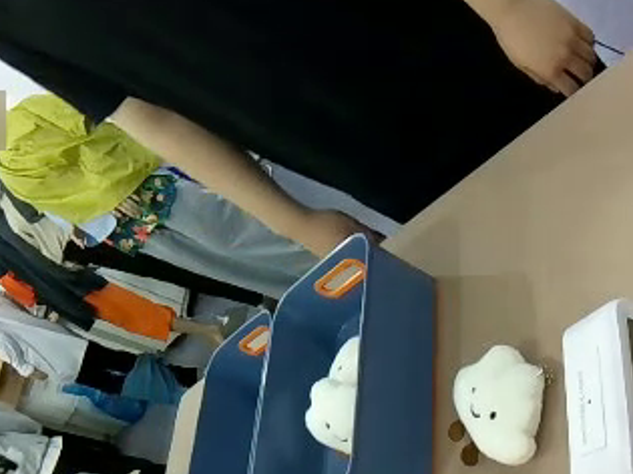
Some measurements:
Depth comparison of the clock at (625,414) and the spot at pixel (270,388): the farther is the spot at pixel (270,388).
